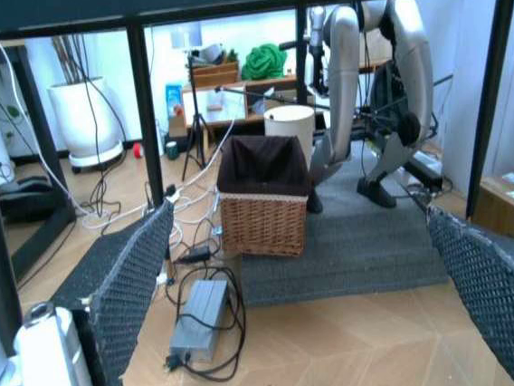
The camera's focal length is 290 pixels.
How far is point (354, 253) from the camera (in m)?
1.070
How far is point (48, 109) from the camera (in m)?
2.473
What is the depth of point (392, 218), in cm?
122.2
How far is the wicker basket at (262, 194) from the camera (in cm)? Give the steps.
Real size: about 29.3 cm
Edge pixels: (220, 193), (307, 197)
Size in pixels = sqrt((307 - 220)^2 + (197 - 193)^2) = 87 px
Distance from the camera = focal length * real size / size in pixels = 290 * 29.3 / 87 = 97.7 cm
